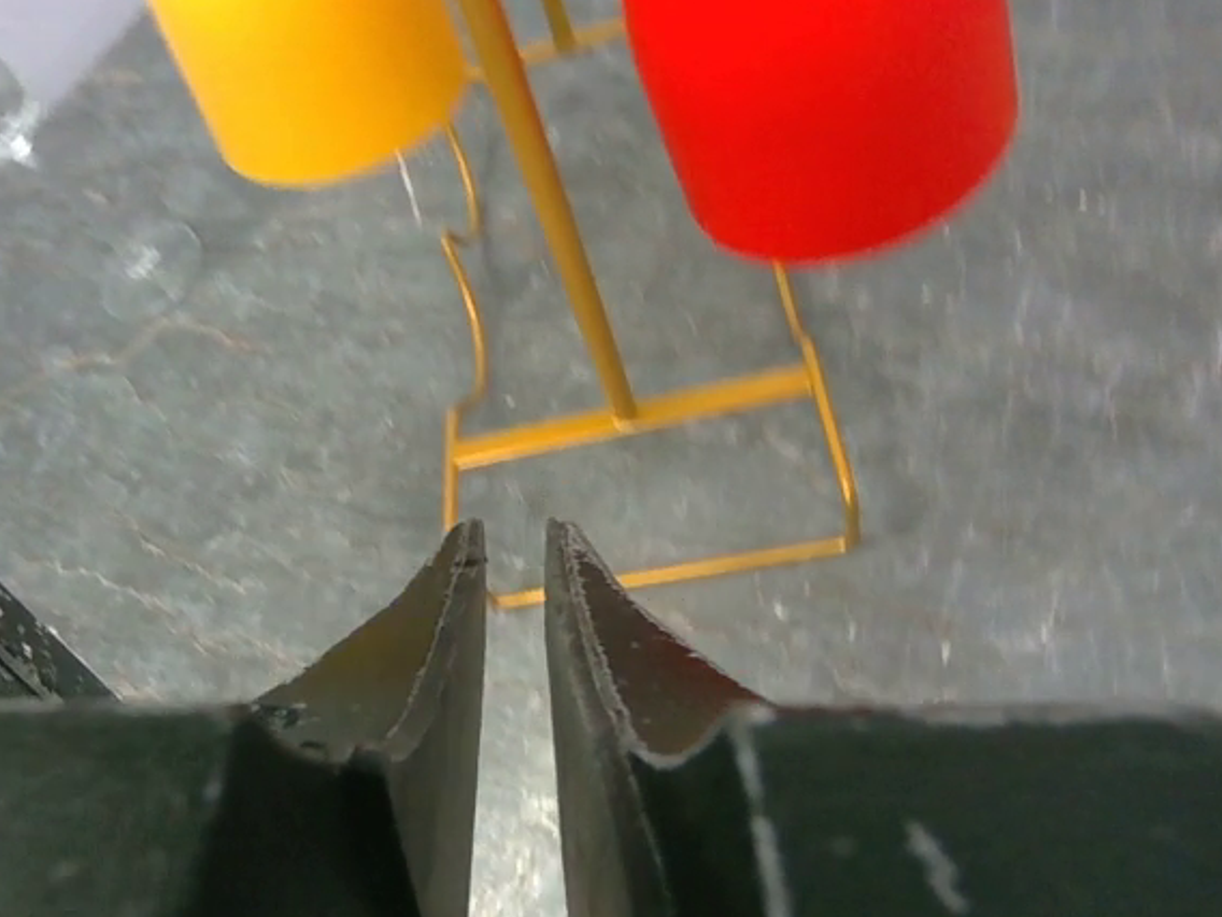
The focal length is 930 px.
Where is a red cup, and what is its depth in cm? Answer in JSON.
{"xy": [820, 41], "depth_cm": 18.2}
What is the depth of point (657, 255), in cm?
45.8
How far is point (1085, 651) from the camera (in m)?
0.317
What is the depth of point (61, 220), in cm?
64.9
